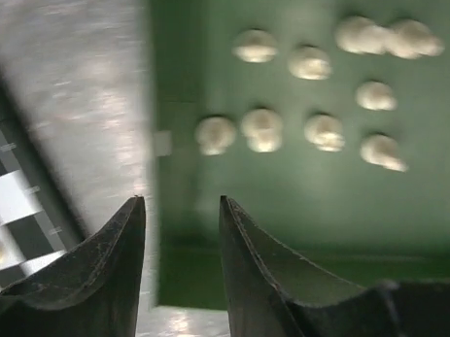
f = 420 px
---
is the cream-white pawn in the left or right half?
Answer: right
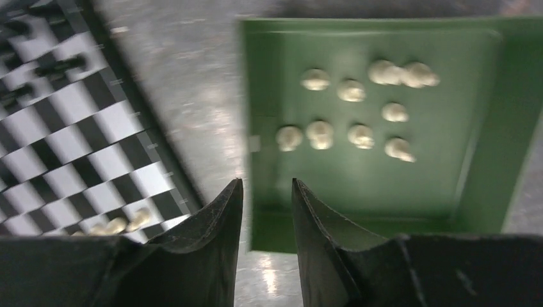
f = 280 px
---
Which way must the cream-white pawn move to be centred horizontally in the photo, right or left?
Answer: left
